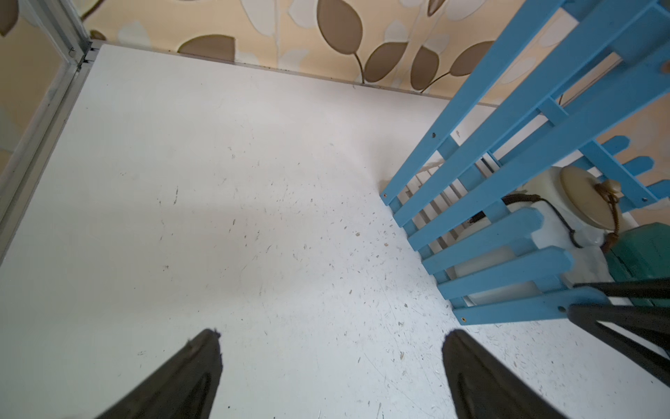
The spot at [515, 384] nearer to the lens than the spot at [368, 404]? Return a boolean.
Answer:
True
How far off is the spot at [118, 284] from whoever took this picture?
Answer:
About 23.7 cm
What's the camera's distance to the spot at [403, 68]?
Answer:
About 52.7 cm
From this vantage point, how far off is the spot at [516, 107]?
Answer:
About 19.1 cm
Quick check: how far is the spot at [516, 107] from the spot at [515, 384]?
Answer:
About 20.1 cm
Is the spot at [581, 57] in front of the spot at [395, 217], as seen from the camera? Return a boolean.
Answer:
True
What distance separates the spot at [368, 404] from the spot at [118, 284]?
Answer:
About 28.4 cm
